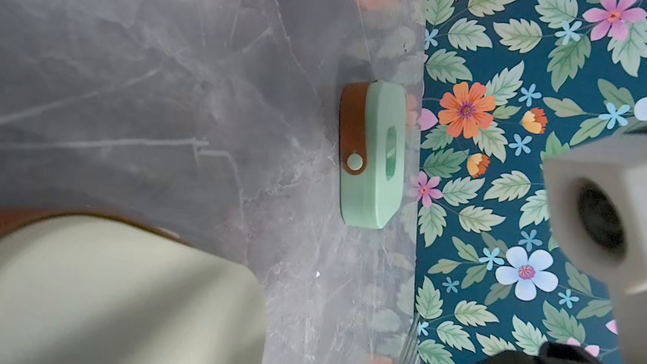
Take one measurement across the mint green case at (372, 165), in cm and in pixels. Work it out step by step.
Physical span ≈ 9.3 cm
Edges: (370, 227), (375, 82)
Apparent span = √((375 - 370)² + (227 - 82)²) = 145 px
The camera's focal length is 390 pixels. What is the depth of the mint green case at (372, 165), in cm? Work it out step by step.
Depth = focal length × physical span / apparent span = 390 × 9.3 / 145 = 25.0 cm
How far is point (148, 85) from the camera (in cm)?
11.6
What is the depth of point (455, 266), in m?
0.665
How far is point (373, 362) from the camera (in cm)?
39.4
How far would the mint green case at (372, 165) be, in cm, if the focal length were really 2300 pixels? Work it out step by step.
Depth = focal length × physical span / apparent span = 2300 × 9.3 / 145 = 147.5 cm
